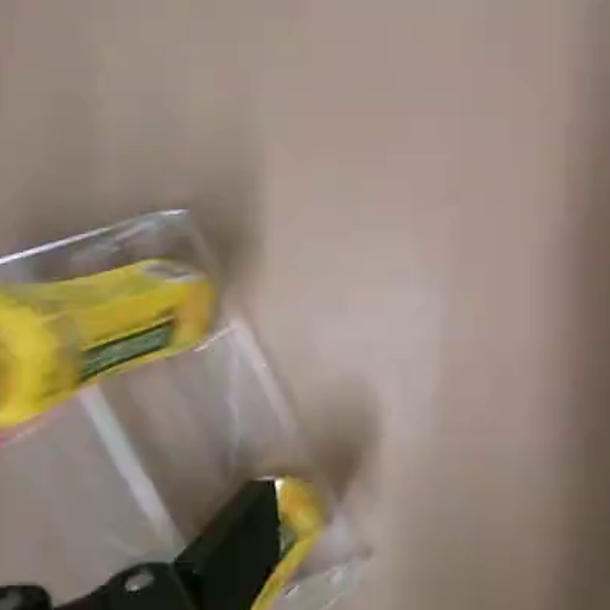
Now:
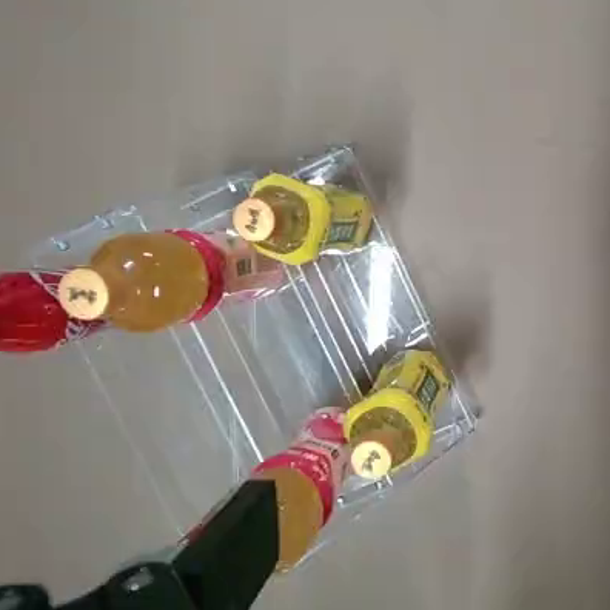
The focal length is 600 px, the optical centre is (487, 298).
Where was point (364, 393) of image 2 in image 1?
hidden
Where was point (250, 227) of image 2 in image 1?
out of view
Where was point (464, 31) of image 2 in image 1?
[329, 46]
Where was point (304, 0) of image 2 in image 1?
[110, 5]
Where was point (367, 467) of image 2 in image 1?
out of view
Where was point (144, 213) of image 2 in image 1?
out of view
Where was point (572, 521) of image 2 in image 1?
out of view
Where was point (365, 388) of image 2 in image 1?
hidden
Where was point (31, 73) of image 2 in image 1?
out of view
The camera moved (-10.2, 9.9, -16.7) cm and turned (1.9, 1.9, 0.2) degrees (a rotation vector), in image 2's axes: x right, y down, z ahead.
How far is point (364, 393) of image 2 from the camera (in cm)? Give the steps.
Same point in image 1: hidden, so can't triangulate
Estimated depth ≈ 63.1 cm
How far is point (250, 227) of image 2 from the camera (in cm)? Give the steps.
Same point in image 1: out of view, so can't triangulate
Estimated depth ≈ 39.5 cm
